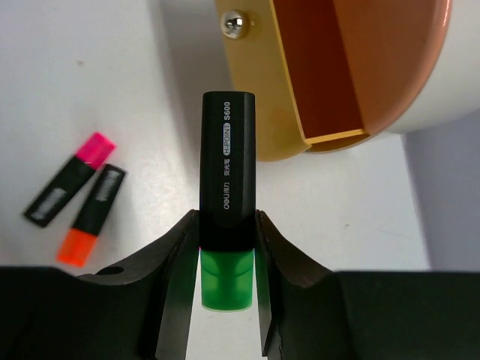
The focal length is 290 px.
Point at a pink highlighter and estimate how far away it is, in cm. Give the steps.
Position in the image: (91, 157)
Edges: (32, 222), (106, 138)
Span in pixels = √((106 - 32)² + (222 - 138)²) = 112 px
Real span ≈ 10.4 cm
Depth = focal length × real span / span in pixels = 290 × 10.4 / 112 = 26.9 cm
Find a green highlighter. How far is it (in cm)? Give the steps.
Position in the image: (227, 155)
Edges: (227, 91), (227, 310)
Span in pixels = 310 - 91 = 219 px
Real span ≈ 9.9 cm
Depth = focal length × real span / span in pixels = 290 × 9.9 / 219 = 13.1 cm
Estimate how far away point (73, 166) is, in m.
0.285
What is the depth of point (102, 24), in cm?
32.1
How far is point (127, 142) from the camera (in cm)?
32.2
